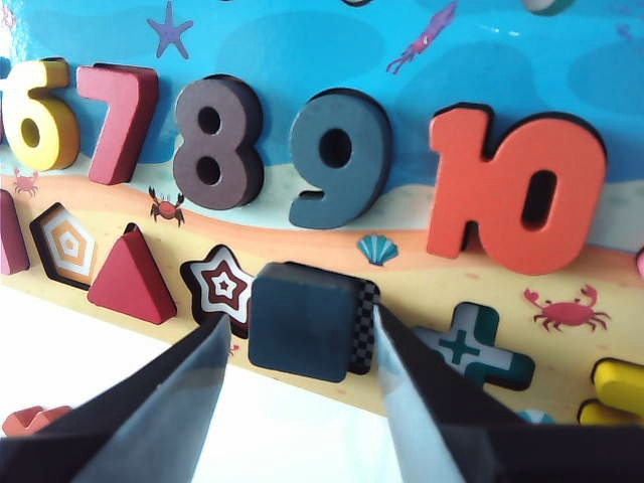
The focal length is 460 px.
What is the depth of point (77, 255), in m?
0.192
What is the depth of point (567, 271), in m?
0.120
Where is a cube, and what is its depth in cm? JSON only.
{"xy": [305, 319], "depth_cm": 14.1}
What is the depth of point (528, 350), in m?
0.130
